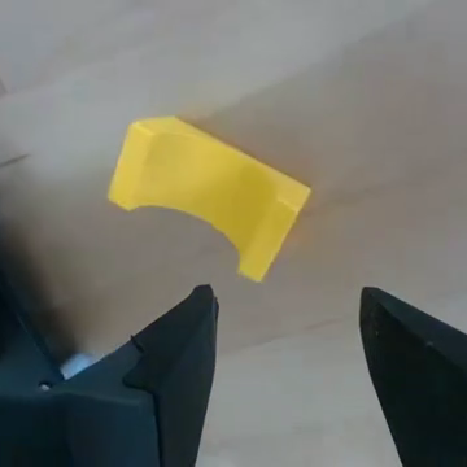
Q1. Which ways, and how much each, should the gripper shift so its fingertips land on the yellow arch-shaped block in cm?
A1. left: 2 cm, up: 2 cm, forward: 6 cm

